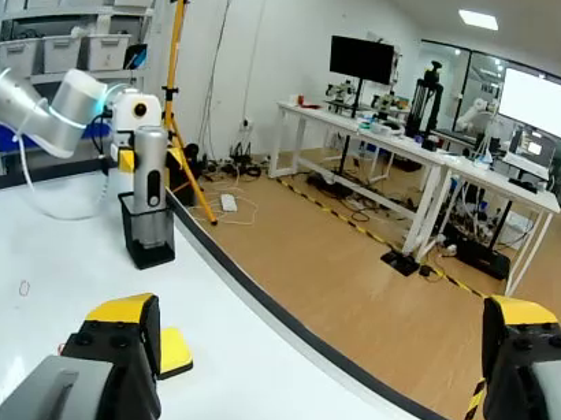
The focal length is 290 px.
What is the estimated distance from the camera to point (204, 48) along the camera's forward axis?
229.9 cm

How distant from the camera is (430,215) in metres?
1.712

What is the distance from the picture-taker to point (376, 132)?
6.199ft

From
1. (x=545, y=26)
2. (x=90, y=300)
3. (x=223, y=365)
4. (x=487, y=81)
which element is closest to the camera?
(x=223, y=365)

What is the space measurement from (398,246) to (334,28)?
114.25 inches

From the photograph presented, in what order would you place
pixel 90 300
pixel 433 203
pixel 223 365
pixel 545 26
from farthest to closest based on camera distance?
pixel 545 26 > pixel 433 203 > pixel 90 300 > pixel 223 365

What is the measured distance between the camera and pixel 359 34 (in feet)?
11.488

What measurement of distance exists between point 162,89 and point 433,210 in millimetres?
2336

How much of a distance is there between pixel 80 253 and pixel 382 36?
4861mm

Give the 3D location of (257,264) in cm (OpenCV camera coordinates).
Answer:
(-13.7, 32.2, 168.0)

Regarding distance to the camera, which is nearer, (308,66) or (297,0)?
(297,0)

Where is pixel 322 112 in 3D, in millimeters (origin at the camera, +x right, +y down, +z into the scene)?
(354, -844, 2393)

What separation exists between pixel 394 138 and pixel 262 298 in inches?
68.69

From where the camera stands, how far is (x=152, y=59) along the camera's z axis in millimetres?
2000

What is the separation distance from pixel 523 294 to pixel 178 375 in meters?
2.249

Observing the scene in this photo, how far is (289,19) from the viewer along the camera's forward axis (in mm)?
2714

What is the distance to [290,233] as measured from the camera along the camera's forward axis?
2.015 m

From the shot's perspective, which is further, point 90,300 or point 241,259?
point 241,259

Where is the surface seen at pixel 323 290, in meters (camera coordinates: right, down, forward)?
(0.227, 0.450, 1.543)

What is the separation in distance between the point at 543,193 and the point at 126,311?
6.950ft

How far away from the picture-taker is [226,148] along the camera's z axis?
2.987 metres

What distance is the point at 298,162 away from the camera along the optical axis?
3037 mm

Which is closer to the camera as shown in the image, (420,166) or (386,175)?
(386,175)
